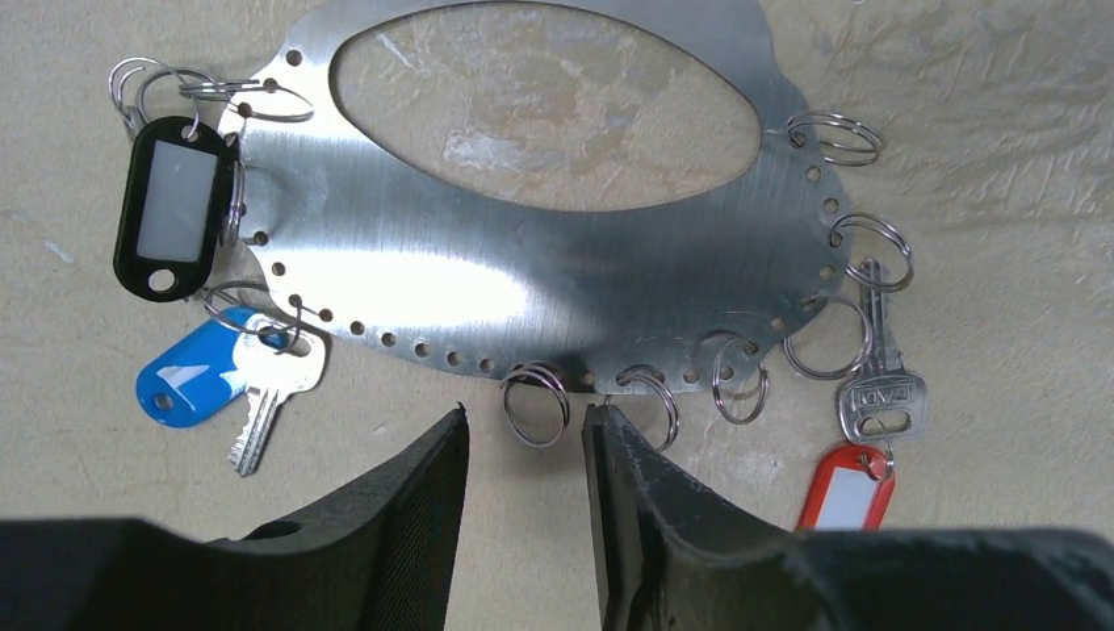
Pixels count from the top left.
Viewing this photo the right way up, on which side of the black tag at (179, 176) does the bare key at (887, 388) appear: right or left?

Right.

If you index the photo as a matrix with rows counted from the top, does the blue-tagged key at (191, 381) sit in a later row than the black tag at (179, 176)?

Yes.

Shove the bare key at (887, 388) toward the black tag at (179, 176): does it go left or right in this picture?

Left.

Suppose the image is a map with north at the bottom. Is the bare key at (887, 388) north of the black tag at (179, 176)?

Yes.

